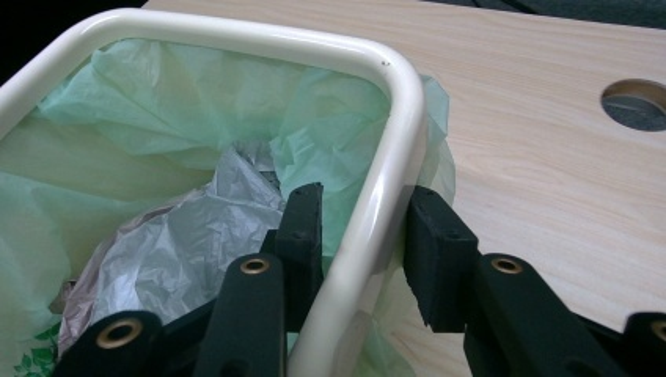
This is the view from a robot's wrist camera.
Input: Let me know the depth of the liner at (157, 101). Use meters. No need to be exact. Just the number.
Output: 0.16
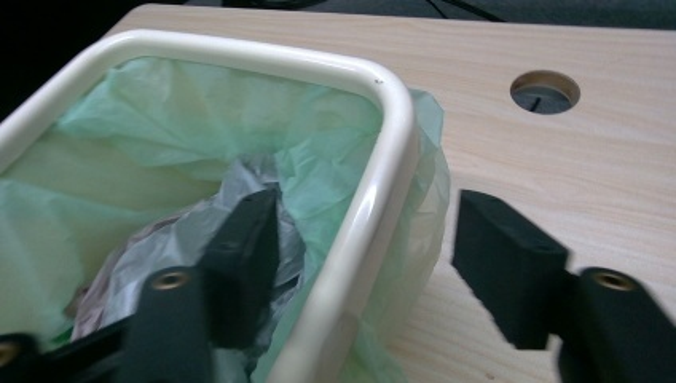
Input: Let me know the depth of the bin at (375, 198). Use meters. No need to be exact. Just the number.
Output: 0.09
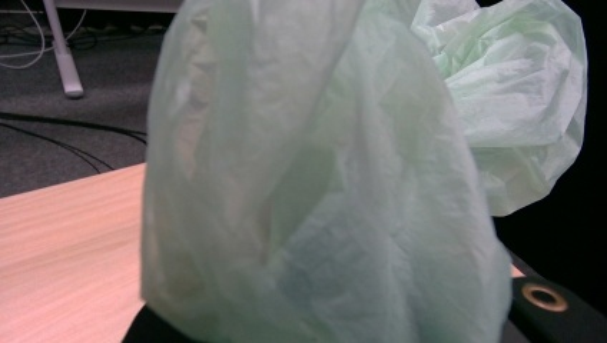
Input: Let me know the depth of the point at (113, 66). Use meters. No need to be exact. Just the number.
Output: 1.65
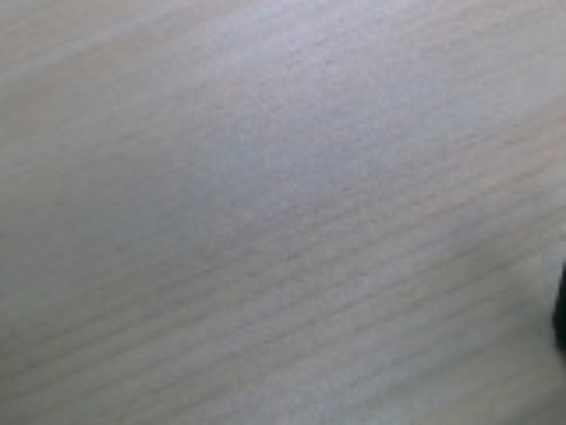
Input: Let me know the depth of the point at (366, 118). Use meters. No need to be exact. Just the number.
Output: 0.12
